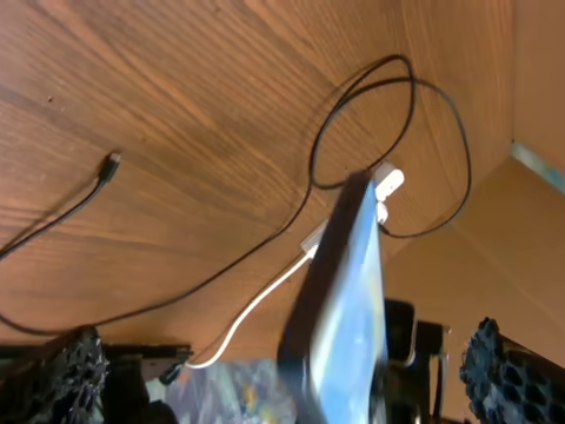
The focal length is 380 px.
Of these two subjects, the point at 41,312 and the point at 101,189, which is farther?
the point at 41,312

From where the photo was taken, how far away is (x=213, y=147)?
41.0 centimetres

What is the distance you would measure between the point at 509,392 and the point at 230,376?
109.1 cm

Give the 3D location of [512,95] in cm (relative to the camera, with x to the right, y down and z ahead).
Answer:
(42.7, -21.5, 69.4)

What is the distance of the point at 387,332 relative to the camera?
264mm

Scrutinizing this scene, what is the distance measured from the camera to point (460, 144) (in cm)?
72.3

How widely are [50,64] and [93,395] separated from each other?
26.6 centimetres

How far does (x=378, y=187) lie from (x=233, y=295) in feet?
1.00

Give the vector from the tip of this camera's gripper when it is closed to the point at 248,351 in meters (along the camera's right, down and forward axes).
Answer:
(-0.080, 0.292, 0.800)

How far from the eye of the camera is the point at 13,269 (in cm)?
38.4

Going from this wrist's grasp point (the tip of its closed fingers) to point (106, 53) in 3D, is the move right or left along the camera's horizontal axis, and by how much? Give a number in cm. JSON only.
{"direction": "left", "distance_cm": 13.5}

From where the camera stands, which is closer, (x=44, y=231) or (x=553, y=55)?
(x=44, y=231)

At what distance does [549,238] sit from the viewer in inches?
32.07

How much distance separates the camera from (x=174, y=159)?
39.5 centimetres

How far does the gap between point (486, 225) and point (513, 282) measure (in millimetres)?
140

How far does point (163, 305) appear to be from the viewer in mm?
573

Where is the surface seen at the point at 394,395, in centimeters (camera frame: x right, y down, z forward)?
(6.2, 10.1, 20.9)

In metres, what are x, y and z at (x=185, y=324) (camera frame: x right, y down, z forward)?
(-0.164, 0.190, 0.649)

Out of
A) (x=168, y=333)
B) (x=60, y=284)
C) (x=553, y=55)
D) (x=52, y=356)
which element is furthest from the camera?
(x=168, y=333)

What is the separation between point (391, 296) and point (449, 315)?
0.464 feet

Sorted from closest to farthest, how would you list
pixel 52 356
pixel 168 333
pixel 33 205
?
pixel 52 356 → pixel 33 205 → pixel 168 333

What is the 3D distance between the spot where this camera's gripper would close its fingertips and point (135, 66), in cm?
28.8

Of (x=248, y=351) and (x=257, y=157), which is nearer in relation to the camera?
(x=257, y=157)

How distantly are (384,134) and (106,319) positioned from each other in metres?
0.47

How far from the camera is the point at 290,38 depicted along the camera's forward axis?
364mm

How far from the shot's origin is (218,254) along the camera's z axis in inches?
21.95

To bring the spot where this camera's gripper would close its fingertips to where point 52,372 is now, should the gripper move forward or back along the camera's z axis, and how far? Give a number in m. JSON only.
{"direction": "back", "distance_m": 0.019}
